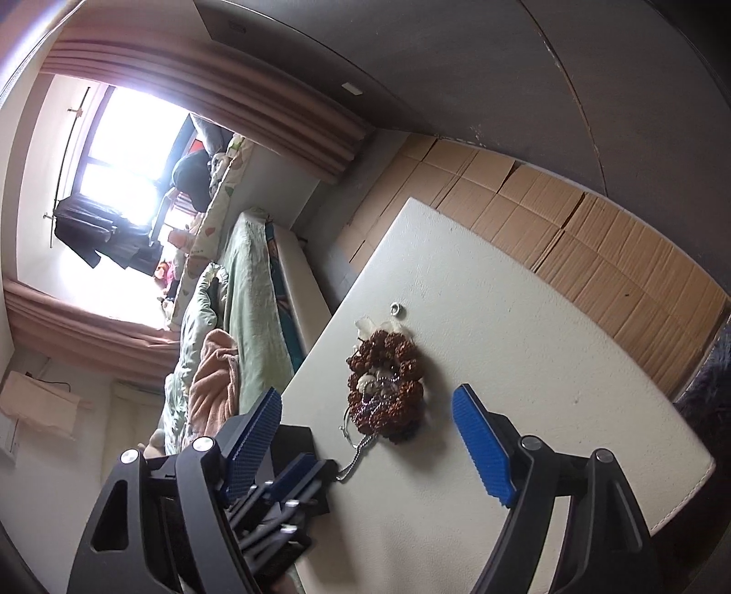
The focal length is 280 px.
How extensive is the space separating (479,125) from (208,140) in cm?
167.2

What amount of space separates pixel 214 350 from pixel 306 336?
276mm

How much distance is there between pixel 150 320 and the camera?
5.968ft

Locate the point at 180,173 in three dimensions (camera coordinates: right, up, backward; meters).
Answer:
(-1.327, 0.997, -1.505)

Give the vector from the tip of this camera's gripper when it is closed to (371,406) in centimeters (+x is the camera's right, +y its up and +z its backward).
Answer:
(0.4, -4.2, -9.6)

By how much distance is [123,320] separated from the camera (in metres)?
1.558

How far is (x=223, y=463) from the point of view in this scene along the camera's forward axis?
6.9 cm

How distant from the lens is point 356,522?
8.87 inches

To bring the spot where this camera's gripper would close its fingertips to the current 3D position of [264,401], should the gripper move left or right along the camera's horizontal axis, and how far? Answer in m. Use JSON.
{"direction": "left", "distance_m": 0.040}

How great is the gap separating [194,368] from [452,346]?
0.983m

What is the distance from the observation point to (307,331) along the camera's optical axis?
83.9cm

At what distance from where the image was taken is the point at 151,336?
173.2 cm

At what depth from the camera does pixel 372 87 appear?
33.22 inches

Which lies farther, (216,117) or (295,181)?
(295,181)

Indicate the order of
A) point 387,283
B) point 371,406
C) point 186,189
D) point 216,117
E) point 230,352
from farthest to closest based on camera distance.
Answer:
point 186,189, point 216,117, point 230,352, point 387,283, point 371,406

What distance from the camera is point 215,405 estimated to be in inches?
23.74

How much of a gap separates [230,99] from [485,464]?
5.424ft

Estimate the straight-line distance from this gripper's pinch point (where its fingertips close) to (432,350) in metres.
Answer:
0.109

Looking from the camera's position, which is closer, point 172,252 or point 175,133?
point 175,133

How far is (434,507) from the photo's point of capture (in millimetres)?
174

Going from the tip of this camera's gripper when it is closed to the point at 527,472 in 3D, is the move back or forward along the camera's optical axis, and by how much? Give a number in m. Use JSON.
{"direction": "back", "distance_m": 0.068}

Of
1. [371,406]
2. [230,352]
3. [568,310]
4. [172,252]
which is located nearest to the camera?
[568,310]

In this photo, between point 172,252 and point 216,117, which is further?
point 172,252

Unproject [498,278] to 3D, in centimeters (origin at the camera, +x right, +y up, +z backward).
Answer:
(9.8, 2.5, -19.0)

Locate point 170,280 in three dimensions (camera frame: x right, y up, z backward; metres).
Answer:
(-1.838, 0.303, -2.170)

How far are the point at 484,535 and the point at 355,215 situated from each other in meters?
1.368

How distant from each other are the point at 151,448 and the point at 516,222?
2094 mm
